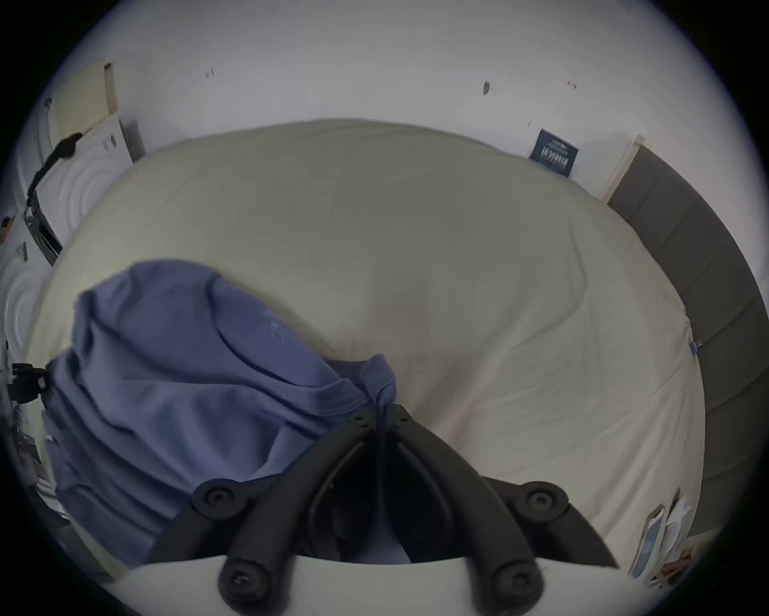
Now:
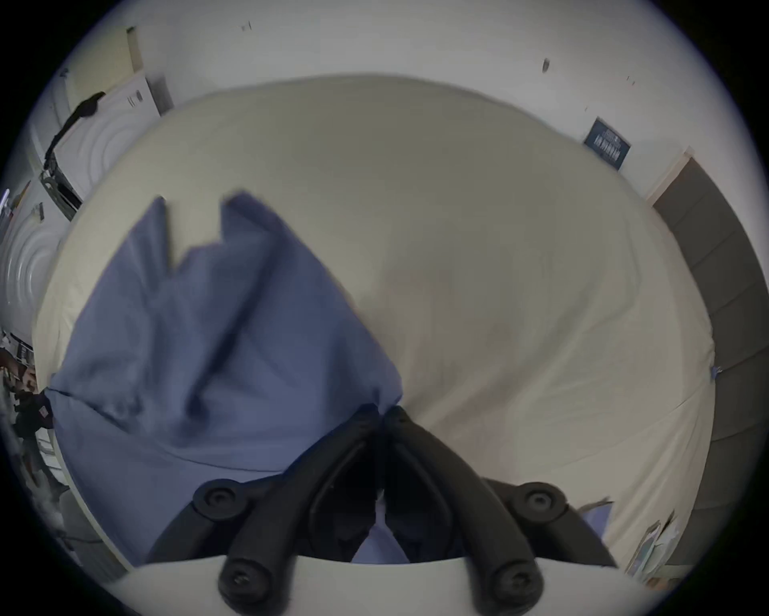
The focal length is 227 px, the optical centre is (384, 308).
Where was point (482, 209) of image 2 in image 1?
[401, 249]
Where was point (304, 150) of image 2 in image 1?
[255, 212]
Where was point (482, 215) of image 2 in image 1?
[401, 255]
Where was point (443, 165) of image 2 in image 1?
[371, 212]
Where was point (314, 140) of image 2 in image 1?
[263, 200]
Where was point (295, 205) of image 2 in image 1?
[247, 265]
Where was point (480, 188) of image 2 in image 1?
[403, 229]
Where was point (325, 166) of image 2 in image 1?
[271, 227]
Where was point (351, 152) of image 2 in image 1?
[293, 210]
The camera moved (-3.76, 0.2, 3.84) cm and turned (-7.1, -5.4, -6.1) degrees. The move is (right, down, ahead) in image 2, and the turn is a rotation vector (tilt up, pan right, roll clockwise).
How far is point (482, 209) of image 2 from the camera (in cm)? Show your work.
In image 1: (401, 249)
Lens distortion: too large to triangulate
Depth by eye ≈ 16.9 cm
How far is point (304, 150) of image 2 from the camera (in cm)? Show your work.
In image 1: (255, 212)
Lens distortion: too large to triangulate
Depth by eye ≈ 19.0 cm
